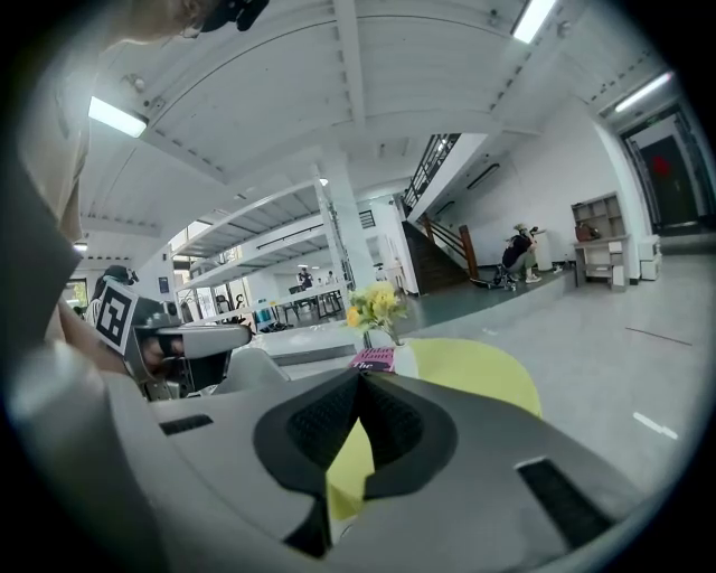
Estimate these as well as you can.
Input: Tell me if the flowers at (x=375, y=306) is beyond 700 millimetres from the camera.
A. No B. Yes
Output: A. No
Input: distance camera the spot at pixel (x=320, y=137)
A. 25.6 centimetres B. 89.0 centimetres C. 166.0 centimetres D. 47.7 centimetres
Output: C. 166.0 centimetres
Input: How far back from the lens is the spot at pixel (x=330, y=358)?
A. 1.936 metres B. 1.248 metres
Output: A. 1.936 metres
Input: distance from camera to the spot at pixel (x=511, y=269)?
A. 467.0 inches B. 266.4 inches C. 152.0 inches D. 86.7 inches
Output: D. 86.7 inches
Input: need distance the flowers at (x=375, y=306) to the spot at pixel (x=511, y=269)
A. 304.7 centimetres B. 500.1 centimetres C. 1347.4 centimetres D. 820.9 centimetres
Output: A. 304.7 centimetres
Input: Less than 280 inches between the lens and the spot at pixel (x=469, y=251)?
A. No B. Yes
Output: B. Yes
